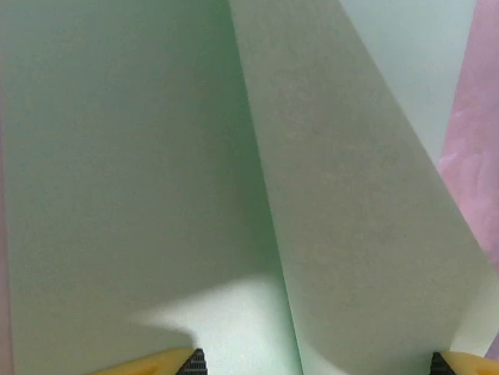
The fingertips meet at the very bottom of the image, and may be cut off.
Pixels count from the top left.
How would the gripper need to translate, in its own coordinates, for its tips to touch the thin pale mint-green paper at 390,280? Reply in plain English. To get to the thin pale mint-green paper at 390,280: 1.3 centimetres right, 2.1 centimetres up and 0.2 centimetres forward.
